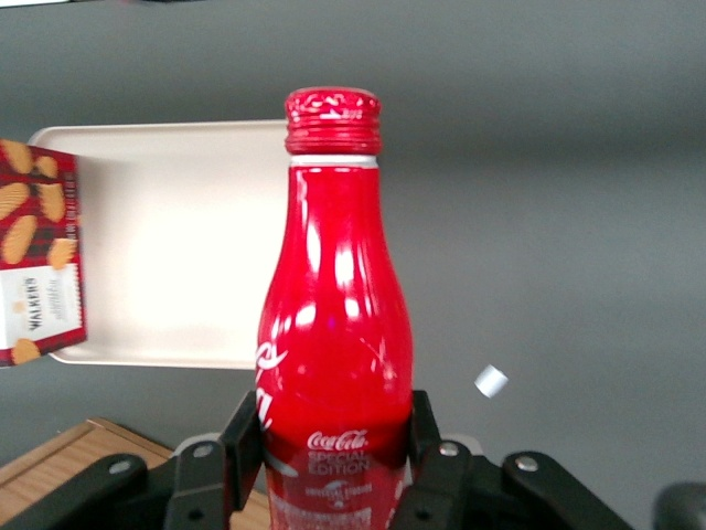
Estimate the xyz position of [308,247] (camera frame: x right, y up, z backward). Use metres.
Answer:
(-0.012, 0.004, -0.107)

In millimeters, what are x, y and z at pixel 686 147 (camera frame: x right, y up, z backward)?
(338, 122, -432)

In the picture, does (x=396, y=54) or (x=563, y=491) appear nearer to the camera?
(x=563, y=491)

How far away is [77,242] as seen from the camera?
474 mm

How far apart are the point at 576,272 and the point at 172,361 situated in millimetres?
455

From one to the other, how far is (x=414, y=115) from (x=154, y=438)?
471 millimetres

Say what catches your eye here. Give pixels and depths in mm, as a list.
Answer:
- bottle [333,320]: 106 mm

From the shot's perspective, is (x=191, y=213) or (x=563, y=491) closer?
(x=563, y=491)

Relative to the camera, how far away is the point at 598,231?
1.452 feet

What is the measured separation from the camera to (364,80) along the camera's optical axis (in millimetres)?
457

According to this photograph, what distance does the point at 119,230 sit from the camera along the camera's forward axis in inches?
18.84

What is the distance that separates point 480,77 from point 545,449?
404mm

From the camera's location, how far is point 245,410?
0.435 ft

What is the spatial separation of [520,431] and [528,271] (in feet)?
0.568

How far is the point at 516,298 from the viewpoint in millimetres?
452

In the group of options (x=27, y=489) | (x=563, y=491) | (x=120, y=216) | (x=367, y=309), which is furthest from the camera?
(x=120, y=216)

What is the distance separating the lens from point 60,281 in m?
0.447

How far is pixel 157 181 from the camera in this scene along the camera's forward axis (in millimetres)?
474
